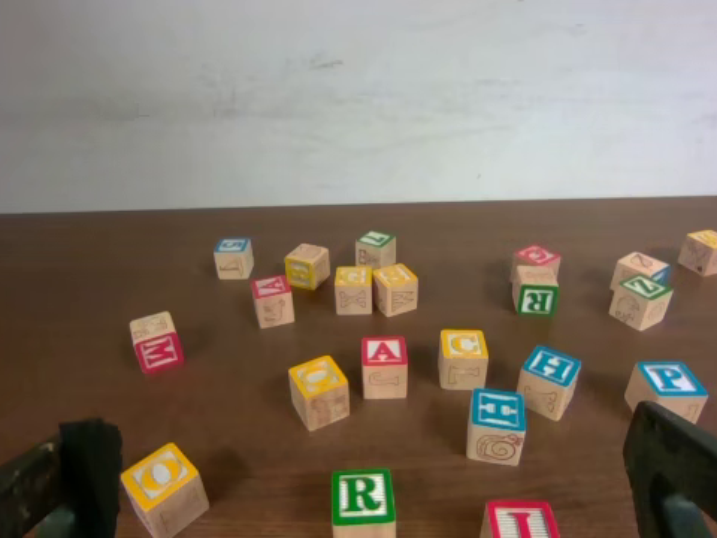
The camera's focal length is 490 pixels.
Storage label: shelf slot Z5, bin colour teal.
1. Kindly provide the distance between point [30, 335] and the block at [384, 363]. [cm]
Straight line: 30.8 cm.
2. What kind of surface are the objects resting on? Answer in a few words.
A dark brown wooden surface
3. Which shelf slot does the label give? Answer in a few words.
Slot Z5
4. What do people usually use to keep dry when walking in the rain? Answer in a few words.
An umbrella or raincoat
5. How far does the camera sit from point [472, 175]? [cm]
The camera is 60.7 cm from point [472, 175].
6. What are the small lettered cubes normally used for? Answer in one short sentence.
They are toys that children use for stacking and learning letters.
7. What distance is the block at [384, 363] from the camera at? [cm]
I'd say 31.8 cm.
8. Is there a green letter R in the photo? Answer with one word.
Yes
